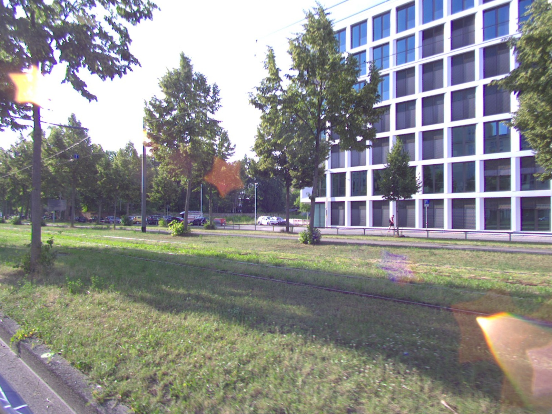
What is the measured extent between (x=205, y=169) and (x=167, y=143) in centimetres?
1533

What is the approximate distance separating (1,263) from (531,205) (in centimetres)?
3602

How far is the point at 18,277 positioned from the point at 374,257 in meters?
9.92

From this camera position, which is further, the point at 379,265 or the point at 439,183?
the point at 439,183

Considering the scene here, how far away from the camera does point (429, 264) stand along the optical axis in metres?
10.0

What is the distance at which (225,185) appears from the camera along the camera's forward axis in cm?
3596

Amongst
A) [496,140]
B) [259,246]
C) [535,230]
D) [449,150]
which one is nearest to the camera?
[259,246]

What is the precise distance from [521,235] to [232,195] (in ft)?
88.7

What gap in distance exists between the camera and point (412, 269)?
9044 millimetres

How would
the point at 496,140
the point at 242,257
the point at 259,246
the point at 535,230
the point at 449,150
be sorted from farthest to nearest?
the point at 449,150
the point at 496,140
the point at 535,230
the point at 259,246
the point at 242,257

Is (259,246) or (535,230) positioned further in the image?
(535,230)

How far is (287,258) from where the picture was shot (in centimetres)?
1136

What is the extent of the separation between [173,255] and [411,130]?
31544 millimetres

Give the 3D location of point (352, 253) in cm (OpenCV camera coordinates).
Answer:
(278, 166, 1267)

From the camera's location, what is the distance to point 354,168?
40369mm

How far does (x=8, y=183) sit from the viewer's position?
48565mm

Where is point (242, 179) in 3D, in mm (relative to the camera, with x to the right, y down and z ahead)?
(-3673, -2836, 37074)

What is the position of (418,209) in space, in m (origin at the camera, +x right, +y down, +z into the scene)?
(14.60, 0.24, 35.76)

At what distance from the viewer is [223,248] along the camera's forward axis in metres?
14.6

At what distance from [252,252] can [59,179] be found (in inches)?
1243

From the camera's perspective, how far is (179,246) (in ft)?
52.7

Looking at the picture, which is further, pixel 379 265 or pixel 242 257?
pixel 242 257

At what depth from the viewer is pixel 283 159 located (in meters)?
28.5
